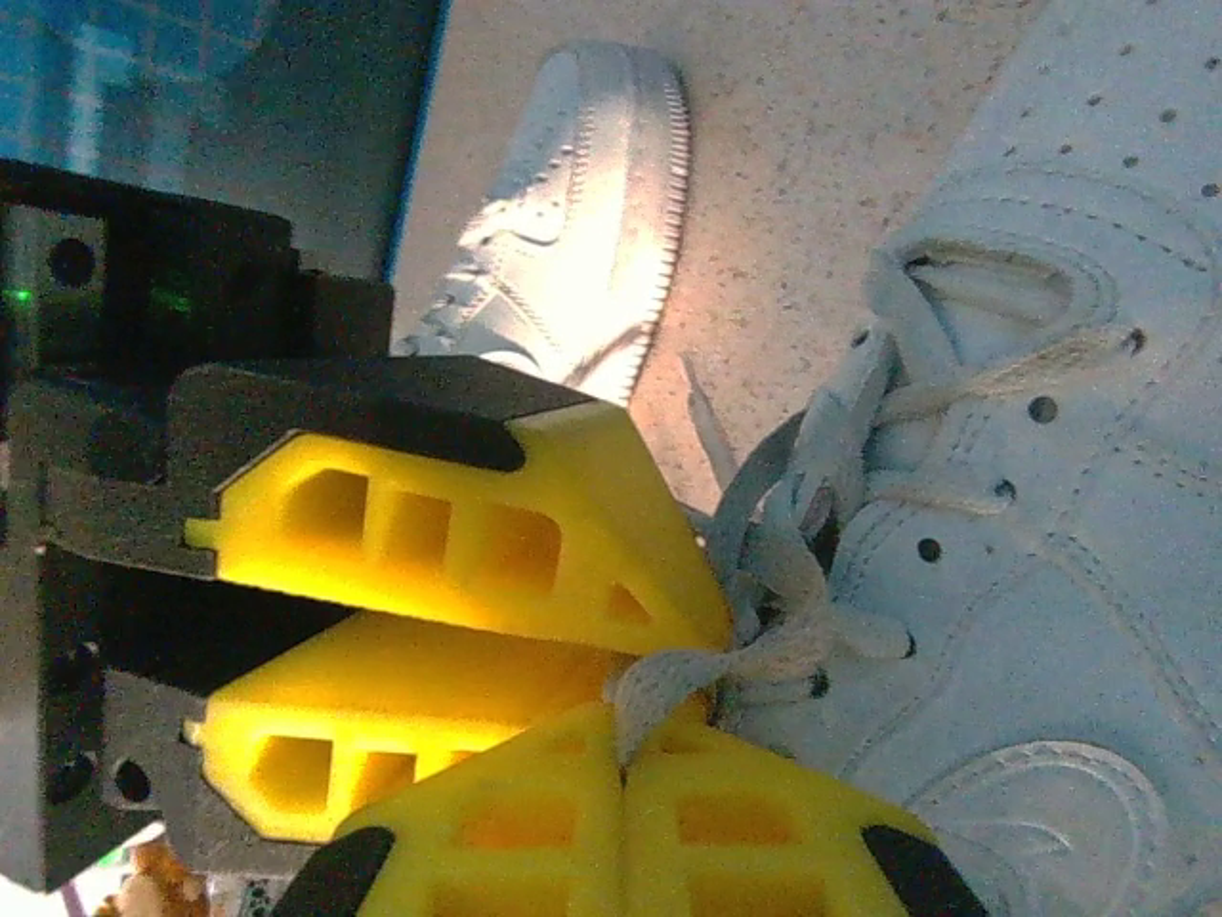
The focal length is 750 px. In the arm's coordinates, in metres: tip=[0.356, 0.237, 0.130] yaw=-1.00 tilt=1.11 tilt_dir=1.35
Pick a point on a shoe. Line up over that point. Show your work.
Shoe: pixel (554, 291)
Going straight down, the gripper lands at: (776, 728)
Offset right in the picture ≈ -0.144 m
Offset up in the picture ≈ 0.141 m
Picture right, in the arm's axes = (cos(yaw), sin(yaw)) = (cos(-1.00), sin(-1.00)) = (0.540, -0.841)
Picture up, in the arm's axes = (-sin(yaw), cos(yaw)) = (0.841, 0.540)
Move = offset right × picture right + offset up × picture up = -0.144 × (0.540, -0.841) + 0.141 × (0.841, 0.540) = (0.041, 0.197) m
Target = tip + move = (0.356, 0.237) + (0.041, 0.197) = (0.397, 0.434) m
Distance to move = √(0.041² + 0.197²) = 0.201 m
Lined up before moving (within 0.02 m)? 0.201 ≥ 0.02, so no
